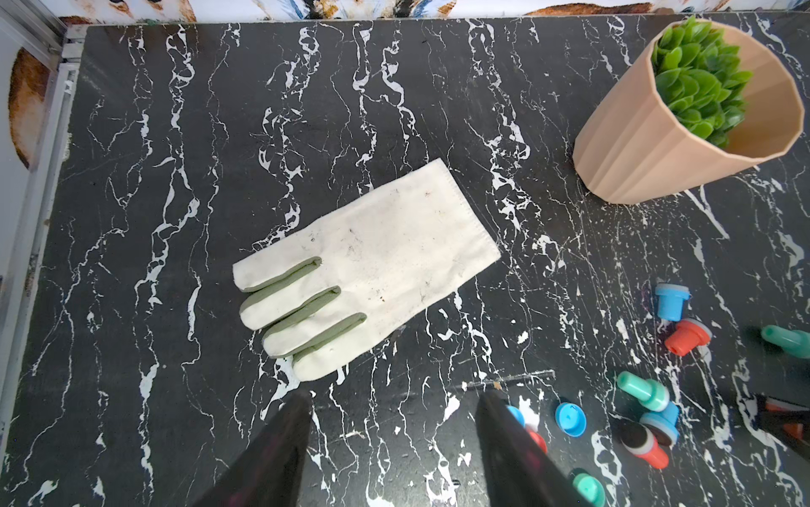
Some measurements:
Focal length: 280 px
Question: Would a small move of the gripper to the camera's left take it farther from the potted plant?
[A] no
[B] yes
Answer: [B] yes

Question: To carry the white gardening glove over to the potted plant, should the arm head toward the right side of the frame?
[A] yes
[B] no
Answer: [A] yes

Question: Taking horizontal pixel position as a number rising toward the right, does the white gardening glove score lower than the blue cap at pixel x=569, y=416?
[A] yes
[B] no
Answer: [A] yes

Question: If the items were numbered upward starting from the bottom of the picture, which of the white gardening glove or the blue cap at pixel x=569, y=416 gets the smaller number?
[A] the blue cap
[B] the white gardening glove
Answer: [A] the blue cap

